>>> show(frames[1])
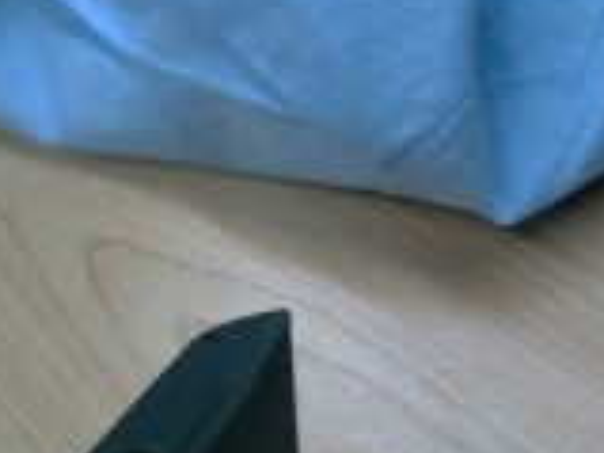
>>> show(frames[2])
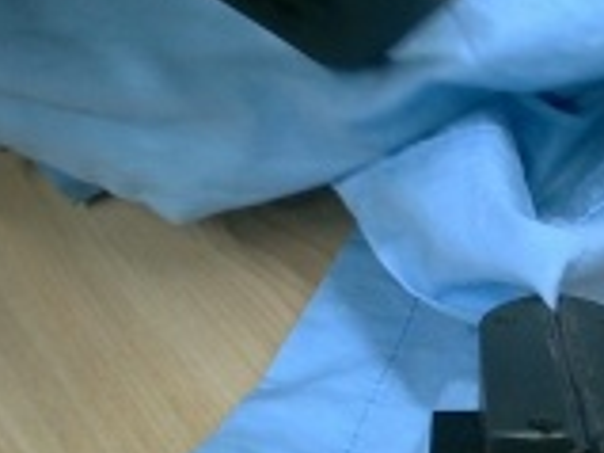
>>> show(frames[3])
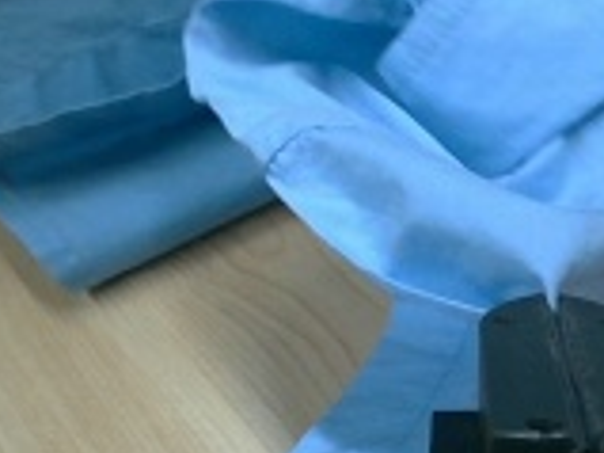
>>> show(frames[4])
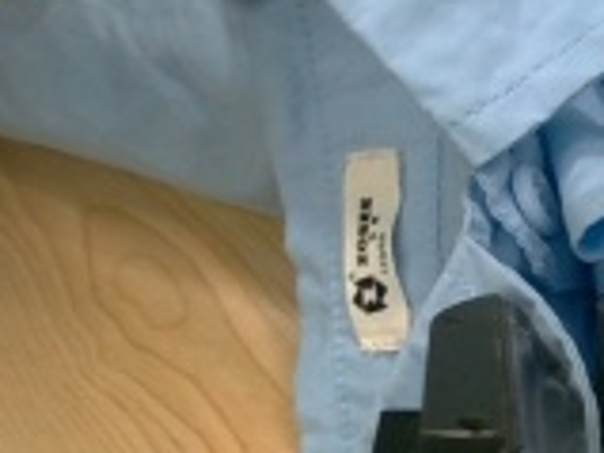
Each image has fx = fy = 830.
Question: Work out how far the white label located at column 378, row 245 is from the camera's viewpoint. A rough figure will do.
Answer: About 0.13 m.

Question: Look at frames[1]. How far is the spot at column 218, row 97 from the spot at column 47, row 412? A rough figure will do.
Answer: About 0.06 m.

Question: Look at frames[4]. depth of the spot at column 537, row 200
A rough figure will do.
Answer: About 0.09 m.

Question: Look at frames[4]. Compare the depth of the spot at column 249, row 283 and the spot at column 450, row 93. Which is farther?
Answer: The spot at column 249, row 283.

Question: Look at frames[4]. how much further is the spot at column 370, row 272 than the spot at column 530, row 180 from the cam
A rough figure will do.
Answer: About 0.04 m.

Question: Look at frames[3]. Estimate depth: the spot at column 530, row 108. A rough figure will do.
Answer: About 0.17 m.

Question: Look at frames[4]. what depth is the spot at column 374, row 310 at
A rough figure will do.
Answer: About 0.13 m.

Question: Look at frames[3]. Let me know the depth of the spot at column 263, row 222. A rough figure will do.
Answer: About 0.23 m.

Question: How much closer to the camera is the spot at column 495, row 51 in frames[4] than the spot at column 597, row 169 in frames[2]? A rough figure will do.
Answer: 0.06 m.

